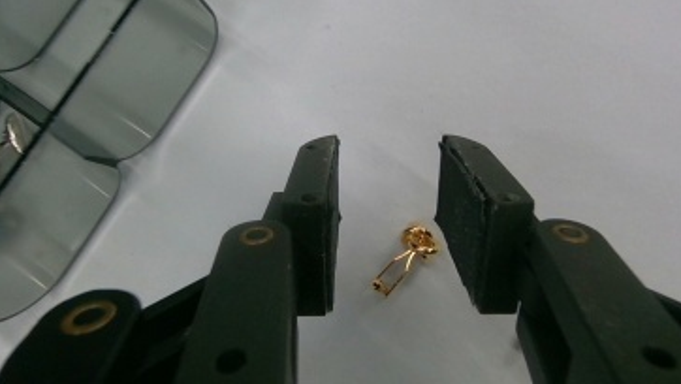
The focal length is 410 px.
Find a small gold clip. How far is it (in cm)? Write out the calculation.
Position in the image: (418, 240)
Edges: (372, 283), (429, 233)
Apparent span = √((429 - 372)² + (283 - 233)²) = 76 px
Actual span ≈ 2.4 cm
Distance = focal length × actual span / apparent span = 410 × 2.4 / 76 = 12.9 cm
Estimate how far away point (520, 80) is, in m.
0.143
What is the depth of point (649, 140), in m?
0.136
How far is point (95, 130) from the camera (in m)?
0.149
